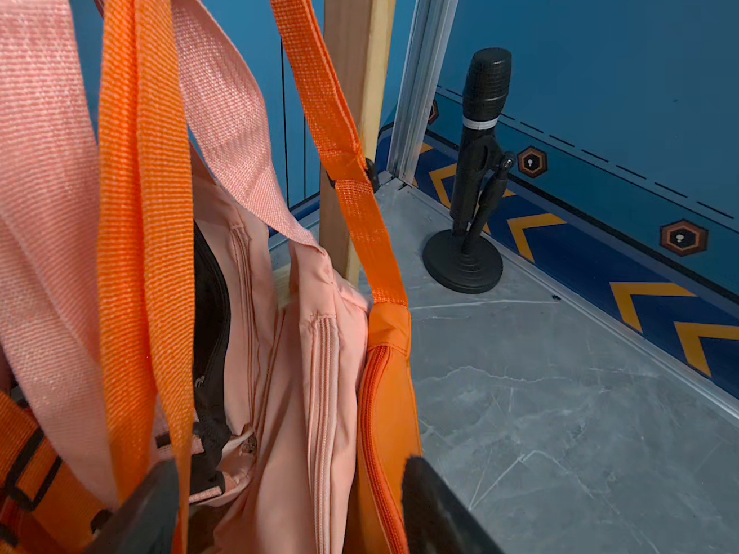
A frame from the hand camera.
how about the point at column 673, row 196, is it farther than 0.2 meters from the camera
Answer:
yes
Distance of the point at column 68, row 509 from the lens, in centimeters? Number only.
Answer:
15.7
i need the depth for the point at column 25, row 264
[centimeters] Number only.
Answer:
9.7
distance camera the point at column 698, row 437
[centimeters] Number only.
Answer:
51.3
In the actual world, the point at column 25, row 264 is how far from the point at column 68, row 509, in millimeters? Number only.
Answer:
128
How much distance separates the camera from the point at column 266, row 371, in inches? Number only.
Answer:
13.6
